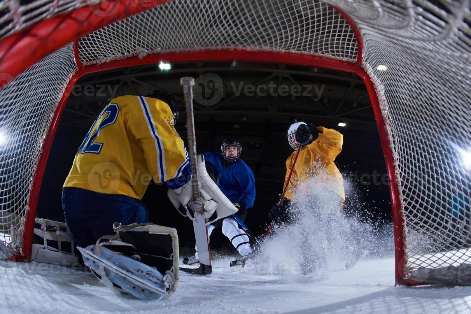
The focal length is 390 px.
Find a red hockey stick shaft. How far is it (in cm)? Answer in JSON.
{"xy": [284, 188], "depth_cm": 441.6}
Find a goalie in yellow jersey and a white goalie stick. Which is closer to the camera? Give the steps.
Goalie in yellow jersey: pixel (121, 191), depth ~ 193.2 cm
White goalie stick: pixel (195, 186), depth ~ 236.9 cm
Compare the depths: 193.2 < 236.9
Closer to the camera: goalie in yellow jersey
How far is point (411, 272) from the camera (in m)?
2.112
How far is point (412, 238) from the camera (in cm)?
218.4
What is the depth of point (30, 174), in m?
2.645
